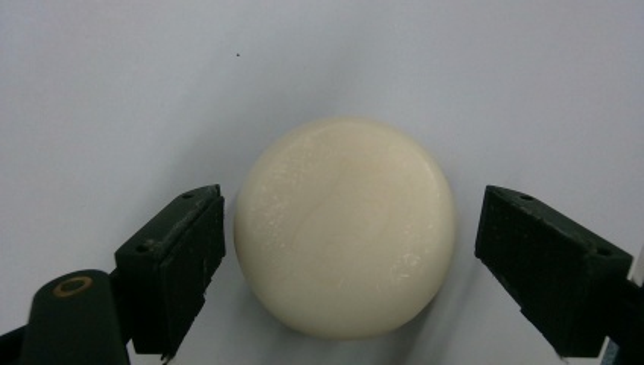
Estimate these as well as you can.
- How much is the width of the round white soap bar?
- 2.4 inches
